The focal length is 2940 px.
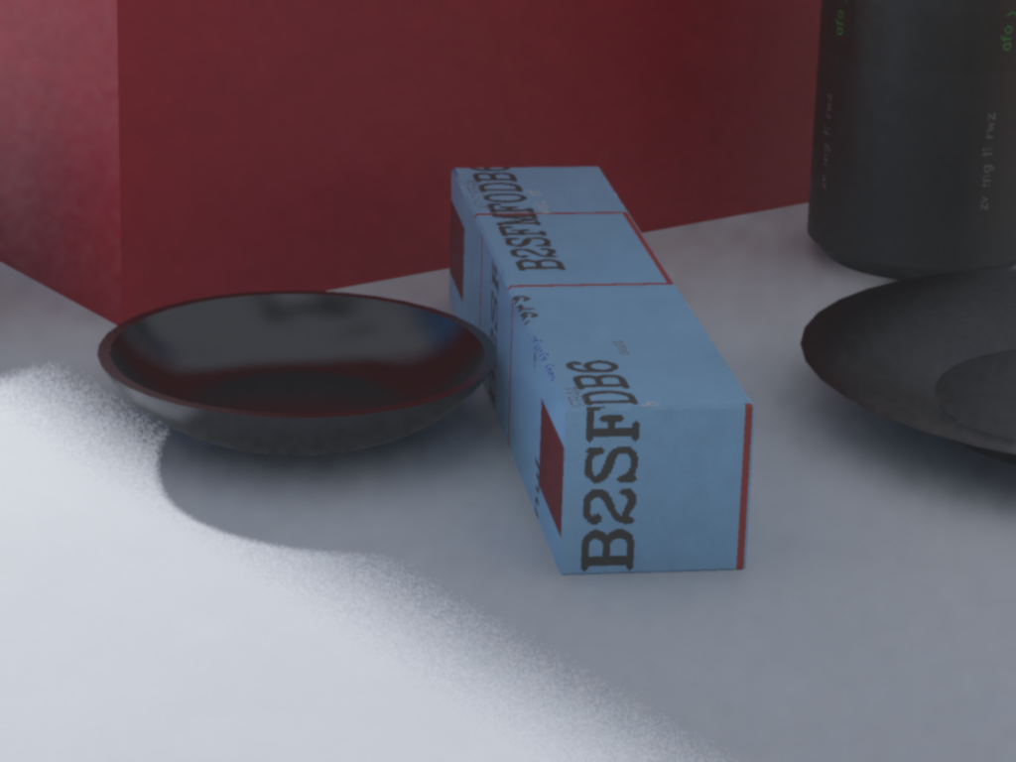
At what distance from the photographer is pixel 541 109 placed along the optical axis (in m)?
0.861

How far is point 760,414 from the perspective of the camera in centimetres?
74.5

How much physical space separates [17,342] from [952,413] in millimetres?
247

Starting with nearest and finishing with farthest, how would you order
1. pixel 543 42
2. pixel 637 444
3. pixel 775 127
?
pixel 637 444 < pixel 543 42 < pixel 775 127

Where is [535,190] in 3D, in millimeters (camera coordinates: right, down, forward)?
(7, -52, 794)

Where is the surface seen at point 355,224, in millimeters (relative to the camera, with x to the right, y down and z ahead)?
(-43, -44, 833)

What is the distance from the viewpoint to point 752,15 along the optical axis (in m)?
0.899

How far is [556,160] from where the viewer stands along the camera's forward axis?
87.0 cm

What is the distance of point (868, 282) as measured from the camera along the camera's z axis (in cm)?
85.6

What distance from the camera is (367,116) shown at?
0.825 metres

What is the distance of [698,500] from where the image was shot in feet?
2.101

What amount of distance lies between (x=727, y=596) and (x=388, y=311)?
0.162 meters

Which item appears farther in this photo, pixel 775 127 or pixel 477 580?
pixel 775 127

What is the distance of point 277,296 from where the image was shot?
2.510 feet

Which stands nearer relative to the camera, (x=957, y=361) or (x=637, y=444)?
(x=637, y=444)

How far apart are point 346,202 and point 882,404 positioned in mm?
188

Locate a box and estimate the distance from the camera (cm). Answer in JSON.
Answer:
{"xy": [600, 376], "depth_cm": 64.9}

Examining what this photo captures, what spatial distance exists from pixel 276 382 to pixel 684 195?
202 mm
